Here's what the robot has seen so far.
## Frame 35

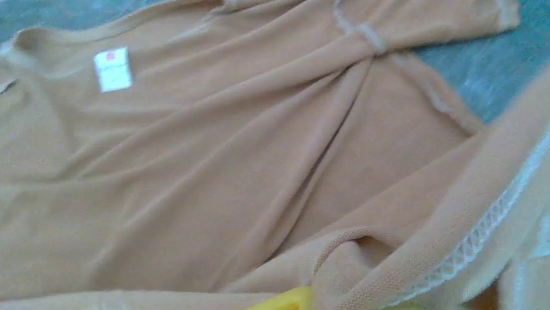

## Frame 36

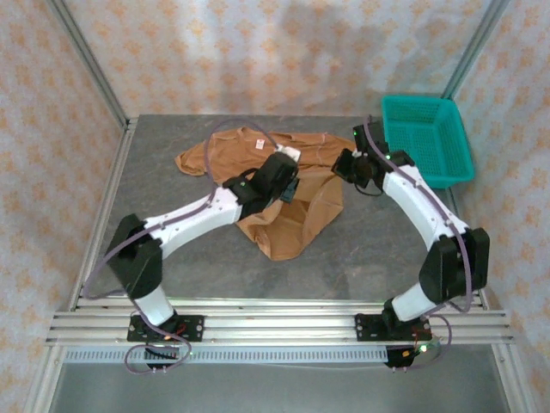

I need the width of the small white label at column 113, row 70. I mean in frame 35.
29 millimeters
